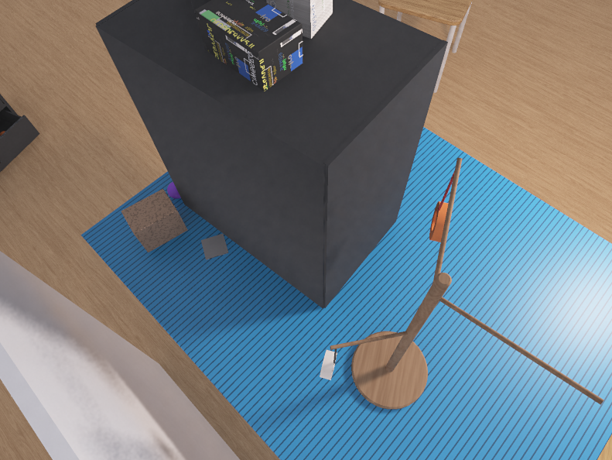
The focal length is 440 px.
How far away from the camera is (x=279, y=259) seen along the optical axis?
886 mm

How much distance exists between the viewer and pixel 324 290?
0.847m

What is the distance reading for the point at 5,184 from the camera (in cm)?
230.5

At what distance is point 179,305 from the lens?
0.947 metres

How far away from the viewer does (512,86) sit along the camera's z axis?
2548mm

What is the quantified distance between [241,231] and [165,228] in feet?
0.641

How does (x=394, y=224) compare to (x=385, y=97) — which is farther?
(x=394, y=224)

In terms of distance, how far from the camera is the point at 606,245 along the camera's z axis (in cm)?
98.7

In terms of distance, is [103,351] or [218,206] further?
[103,351]

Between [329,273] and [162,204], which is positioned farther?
[162,204]

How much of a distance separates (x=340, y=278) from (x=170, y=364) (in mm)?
1211

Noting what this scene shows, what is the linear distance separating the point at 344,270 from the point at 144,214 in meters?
0.455

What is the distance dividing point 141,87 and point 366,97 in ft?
1.251

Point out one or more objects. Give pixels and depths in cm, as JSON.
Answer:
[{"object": "box", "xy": [154, 220], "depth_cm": 95.1}, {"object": "tile", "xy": [214, 246], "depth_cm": 101.3}]

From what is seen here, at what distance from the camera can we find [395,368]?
854 mm

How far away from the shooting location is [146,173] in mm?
2314

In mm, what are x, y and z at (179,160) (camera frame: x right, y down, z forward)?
(-249, -136, 855)

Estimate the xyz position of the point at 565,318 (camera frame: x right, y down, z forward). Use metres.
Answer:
(0.540, 0.184, 0.906)
